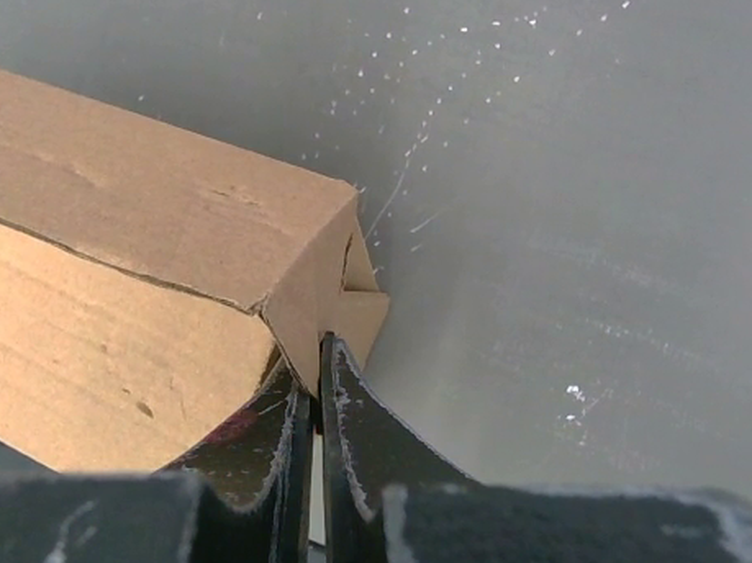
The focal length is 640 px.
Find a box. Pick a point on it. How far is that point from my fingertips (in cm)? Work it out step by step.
Where the fingertips would meet: at (319, 351), depth: about 14.9 cm
Box: at (82, 274), depth: about 14.7 cm
Forward = object depth - fingertip depth = 14.7 - 14.9 = -0.2 cm
Right of the fingertips: about -5.4 cm
Down from the fingertips: about -1.8 cm
Distance = sqrt(forward^2 + right^2 + down^2) = sqrt((-0.2)^2 + (-5.4)^2 + (-1.8)^2) = 5.7 cm
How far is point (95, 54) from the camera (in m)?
0.356
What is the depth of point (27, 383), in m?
0.155
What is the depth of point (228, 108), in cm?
34.1
